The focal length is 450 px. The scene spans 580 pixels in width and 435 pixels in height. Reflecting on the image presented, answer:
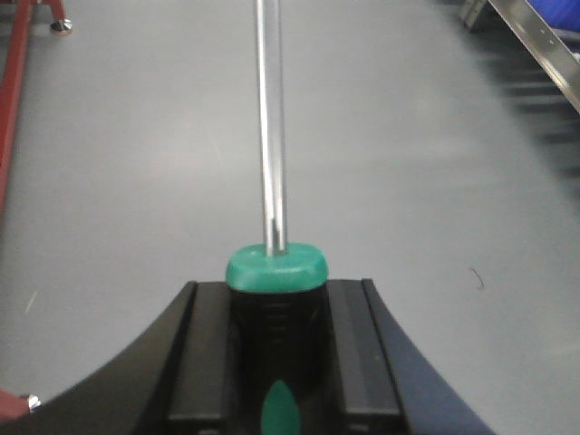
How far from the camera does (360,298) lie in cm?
10.5

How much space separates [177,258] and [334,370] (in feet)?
4.03

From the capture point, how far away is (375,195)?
1499mm

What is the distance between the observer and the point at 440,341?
4.039 feet

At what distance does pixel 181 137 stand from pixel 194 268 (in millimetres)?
492

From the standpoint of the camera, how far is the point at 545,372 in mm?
1224

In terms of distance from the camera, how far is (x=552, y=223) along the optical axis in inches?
60.55

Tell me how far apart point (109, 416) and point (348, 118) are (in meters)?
1.69

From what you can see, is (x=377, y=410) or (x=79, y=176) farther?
(x=79, y=176)

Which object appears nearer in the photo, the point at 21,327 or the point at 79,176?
the point at 21,327

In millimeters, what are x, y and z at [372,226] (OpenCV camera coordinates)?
(289, 86, 1422)

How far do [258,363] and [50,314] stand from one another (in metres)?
1.21

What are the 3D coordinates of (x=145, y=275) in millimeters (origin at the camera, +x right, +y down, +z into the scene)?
(-370, 210, 1227)

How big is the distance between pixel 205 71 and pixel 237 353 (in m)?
1.73

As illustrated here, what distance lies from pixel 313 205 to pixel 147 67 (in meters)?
0.83

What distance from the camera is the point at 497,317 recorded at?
129.9 centimetres

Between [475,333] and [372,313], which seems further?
[475,333]

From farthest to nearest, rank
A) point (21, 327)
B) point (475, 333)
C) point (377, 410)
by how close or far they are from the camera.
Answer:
point (475, 333) > point (21, 327) > point (377, 410)

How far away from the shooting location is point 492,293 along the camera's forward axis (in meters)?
1.34

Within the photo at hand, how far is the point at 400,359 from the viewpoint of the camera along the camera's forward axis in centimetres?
8.6

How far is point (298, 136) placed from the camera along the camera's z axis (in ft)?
5.25

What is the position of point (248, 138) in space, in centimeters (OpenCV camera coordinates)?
(-11.2, -21.2, 156.2)

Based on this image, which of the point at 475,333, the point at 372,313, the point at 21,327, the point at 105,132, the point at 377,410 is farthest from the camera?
the point at 105,132
